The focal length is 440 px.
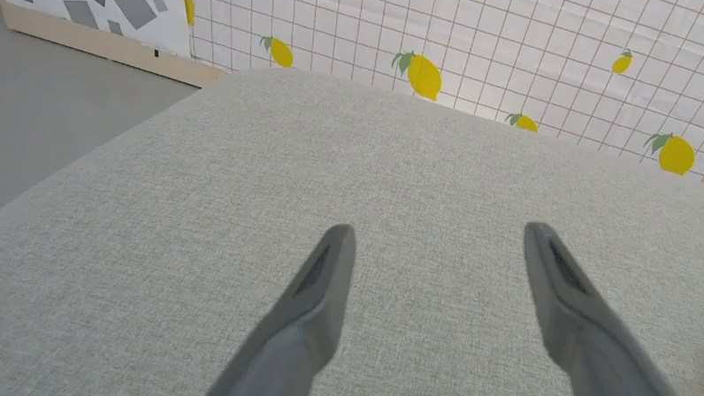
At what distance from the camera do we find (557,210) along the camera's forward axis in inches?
12.22

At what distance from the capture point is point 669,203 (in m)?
0.348

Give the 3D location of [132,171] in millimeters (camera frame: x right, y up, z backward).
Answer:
(-147, 18, -317)

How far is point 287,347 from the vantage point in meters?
0.078

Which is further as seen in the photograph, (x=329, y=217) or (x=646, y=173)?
(x=646, y=173)

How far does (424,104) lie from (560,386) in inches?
13.17

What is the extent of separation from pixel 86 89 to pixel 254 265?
1075 millimetres

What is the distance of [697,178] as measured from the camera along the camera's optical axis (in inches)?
32.81

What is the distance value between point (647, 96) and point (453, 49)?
41.7cm

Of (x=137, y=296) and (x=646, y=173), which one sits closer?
(x=137, y=296)

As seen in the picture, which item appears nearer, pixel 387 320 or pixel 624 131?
pixel 387 320

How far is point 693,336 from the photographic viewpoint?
223mm

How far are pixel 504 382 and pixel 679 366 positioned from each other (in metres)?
0.106

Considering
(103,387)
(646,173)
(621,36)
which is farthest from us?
(621,36)

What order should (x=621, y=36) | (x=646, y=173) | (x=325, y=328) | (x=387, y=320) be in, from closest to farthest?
(x=325, y=328) → (x=387, y=320) → (x=646, y=173) → (x=621, y=36)

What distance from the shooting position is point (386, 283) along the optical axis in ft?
0.793

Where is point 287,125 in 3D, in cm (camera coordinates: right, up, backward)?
(-5.2, 6.2, -37.9)

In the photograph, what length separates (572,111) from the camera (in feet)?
2.863

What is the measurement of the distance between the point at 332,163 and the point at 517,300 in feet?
0.556

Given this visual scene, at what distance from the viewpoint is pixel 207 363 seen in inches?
7.97

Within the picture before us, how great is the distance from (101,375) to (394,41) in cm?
86.1

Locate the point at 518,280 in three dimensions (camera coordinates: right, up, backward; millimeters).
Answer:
(101, -50, -249)

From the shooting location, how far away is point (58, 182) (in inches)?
11.96
